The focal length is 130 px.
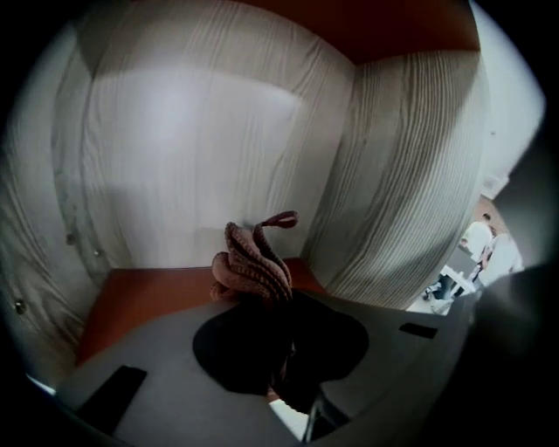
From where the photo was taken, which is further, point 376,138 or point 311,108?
point 311,108

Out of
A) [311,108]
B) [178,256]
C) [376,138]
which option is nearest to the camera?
[376,138]

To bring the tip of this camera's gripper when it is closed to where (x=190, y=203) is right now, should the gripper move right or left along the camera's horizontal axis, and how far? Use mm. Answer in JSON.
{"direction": "left", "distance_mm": 90}

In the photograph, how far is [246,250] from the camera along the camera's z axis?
0.314 ft

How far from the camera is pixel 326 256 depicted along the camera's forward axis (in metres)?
0.142

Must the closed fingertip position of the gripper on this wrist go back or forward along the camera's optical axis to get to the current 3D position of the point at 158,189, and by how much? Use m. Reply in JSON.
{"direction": "back", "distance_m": 0.019}

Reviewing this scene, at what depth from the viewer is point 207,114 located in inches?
3.16

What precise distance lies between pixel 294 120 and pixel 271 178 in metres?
0.061

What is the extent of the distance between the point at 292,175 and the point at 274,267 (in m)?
0.092

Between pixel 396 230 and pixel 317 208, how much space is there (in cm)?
8.8

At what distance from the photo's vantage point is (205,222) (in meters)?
0.124

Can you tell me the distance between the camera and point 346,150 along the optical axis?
4.32 inches

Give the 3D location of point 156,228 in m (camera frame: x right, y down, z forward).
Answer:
(-0.123, 0.005, 0.105)

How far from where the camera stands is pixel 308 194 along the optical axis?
146 mm

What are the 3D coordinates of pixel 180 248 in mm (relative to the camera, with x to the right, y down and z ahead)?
(-109, 28, 125)

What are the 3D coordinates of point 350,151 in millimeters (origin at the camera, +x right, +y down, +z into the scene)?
(67, -68, 105)

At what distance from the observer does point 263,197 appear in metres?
0.134

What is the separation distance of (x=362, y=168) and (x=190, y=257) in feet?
0.650

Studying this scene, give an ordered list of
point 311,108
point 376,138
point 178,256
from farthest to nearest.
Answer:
point 178,256
point 311,108
point 376,138

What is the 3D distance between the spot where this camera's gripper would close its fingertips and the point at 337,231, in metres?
0.070

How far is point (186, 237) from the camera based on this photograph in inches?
4.84

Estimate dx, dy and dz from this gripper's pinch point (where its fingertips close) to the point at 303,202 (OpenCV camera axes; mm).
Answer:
(20, -78, 39)

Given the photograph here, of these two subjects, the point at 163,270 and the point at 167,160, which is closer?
the point at 167,160

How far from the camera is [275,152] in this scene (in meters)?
0.116

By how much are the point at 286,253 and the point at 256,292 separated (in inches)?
3.58

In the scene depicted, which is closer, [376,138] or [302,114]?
[376,138]

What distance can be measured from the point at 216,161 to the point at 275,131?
2.36 inches
